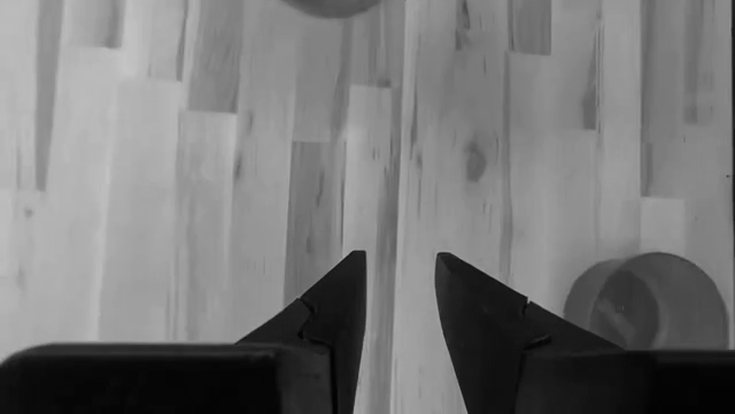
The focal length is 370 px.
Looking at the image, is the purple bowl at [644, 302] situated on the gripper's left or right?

right

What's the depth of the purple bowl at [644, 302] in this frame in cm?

32.7

